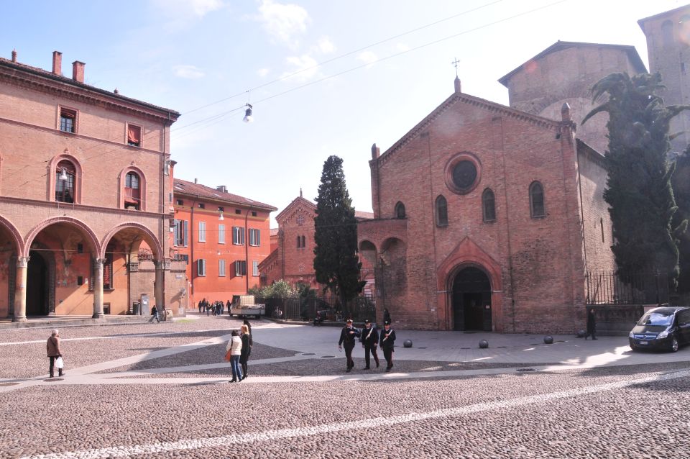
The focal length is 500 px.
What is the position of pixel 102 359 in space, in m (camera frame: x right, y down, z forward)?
(-7.71, 4.13, 16.05)

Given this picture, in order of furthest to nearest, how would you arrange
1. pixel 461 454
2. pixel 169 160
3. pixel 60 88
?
pixel 169 160
pixel 60 88
pixel 461 454

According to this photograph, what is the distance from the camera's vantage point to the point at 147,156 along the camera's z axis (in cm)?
3134

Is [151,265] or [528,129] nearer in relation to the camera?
[528,129]

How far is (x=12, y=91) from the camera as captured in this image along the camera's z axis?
84.8 feet

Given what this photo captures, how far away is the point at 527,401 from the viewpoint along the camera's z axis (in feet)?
30.3

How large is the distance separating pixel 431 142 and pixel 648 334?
46.8ft

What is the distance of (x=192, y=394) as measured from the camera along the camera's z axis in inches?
414

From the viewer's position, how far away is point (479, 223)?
2470 centimetres

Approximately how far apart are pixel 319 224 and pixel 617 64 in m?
22.0

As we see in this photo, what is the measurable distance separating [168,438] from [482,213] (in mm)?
20211

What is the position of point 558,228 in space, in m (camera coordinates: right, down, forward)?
(9.43, -0.05, 22.33)

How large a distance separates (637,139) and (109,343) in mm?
23778

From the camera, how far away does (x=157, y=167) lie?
3170cm

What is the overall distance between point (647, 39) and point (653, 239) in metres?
28.2

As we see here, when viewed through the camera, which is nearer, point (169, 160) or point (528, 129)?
point (528, 129)

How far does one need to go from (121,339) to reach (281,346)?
6.89 metres

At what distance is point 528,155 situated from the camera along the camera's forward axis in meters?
23.5

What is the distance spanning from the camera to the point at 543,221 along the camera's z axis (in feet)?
74.7

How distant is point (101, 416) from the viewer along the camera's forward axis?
27.6 feet

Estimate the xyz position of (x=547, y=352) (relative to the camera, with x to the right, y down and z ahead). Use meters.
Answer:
(6.79, 4.14, 16.94)

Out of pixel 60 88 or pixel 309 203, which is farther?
pixel 309 203

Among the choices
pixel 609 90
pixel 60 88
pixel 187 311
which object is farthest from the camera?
pixel 187 311
